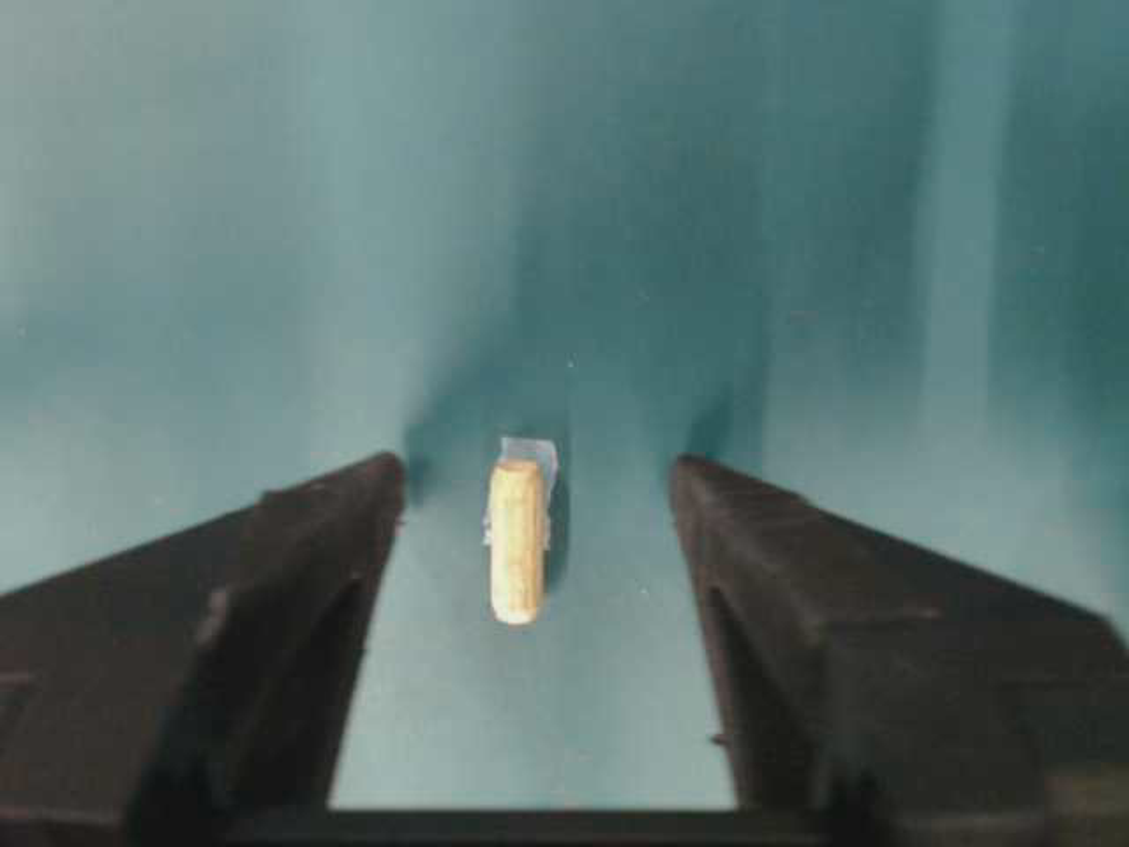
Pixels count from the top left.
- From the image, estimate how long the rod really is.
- 2.6 centimetres
